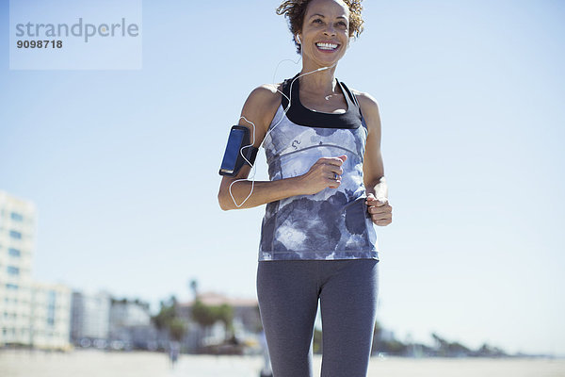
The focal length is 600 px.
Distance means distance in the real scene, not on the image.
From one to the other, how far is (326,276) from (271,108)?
0.63 meters

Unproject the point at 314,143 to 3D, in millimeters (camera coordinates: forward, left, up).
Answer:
(2023, -106, 150)

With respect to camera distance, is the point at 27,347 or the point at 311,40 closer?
the point at 311,40

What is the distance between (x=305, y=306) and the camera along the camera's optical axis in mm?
1898

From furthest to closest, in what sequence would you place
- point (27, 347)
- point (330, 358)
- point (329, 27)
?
1. point (27, 347)
2. point (329, 27)
3. point (330, 358)

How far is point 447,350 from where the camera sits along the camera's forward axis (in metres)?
39.6

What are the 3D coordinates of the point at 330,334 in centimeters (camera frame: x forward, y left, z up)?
(186, -15, -45)

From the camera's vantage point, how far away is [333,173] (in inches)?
73.4

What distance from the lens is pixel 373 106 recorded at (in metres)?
2.31

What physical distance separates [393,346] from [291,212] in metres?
60.1

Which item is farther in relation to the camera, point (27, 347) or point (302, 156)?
point (27, 347)

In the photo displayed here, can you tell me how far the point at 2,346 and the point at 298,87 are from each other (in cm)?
8513

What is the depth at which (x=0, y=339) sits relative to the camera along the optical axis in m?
76.9

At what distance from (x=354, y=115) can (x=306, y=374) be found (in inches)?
35.3

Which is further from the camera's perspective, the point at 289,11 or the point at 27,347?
the point at 27,347

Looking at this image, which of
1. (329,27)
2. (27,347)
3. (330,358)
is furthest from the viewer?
(27,347)

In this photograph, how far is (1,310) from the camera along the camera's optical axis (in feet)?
258

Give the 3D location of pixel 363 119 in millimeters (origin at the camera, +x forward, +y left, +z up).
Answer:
(2197, -297, 252)

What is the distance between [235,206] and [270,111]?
36 centimetres

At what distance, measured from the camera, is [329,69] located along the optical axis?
2246 millimetres

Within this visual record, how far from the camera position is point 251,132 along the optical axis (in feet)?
6.89

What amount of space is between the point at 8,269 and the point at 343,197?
86368 millimetres

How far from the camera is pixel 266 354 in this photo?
11.4 metres
